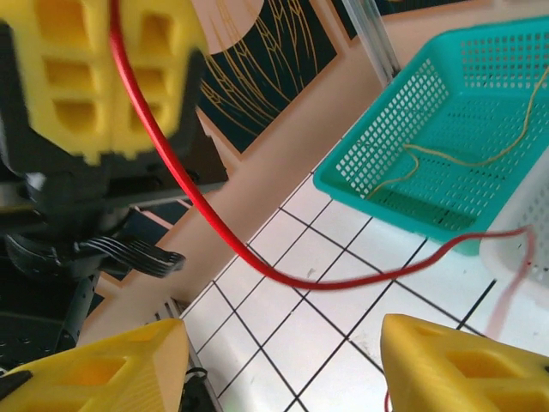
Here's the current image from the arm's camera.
### For alignment with the white basket at (527, 208), is a rightward move of the end effector required? (yes/no)
Yes.

### How much more forward travel do the fingers need to be level with the white basket at (527, 208)? Measure in cm.
21.9

